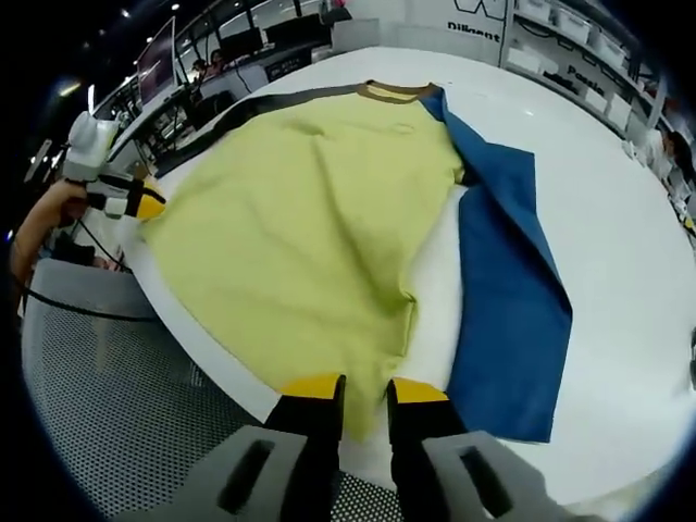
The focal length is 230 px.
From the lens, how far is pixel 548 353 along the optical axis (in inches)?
4.33

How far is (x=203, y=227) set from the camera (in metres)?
0.19

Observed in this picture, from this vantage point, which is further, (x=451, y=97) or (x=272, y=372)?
(x=451, y=97)

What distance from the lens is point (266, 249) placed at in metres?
0.17

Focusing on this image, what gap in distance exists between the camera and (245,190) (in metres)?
0.21

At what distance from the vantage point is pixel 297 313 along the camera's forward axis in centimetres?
14.3

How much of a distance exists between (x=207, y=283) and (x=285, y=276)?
7.6 cm

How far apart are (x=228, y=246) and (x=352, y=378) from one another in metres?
0.15

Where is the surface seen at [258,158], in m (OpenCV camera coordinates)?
(-0.124, -0.138, 0.233)

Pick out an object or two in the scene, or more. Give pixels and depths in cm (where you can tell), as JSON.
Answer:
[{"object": "mesh chair", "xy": [120, 402]}, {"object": "blue sleeve", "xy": [507, 289], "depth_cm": 13.5}]

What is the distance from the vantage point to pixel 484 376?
0.11 meters

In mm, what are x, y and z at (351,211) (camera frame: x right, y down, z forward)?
(-7, -46, 170)

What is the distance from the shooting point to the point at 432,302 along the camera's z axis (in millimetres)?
139

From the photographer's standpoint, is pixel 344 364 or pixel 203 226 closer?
pixel 344 364

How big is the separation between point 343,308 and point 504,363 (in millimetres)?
109

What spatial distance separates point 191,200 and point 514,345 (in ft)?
1.15

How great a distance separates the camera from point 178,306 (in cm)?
15.5

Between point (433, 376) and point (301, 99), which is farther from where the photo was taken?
point (301, 99)
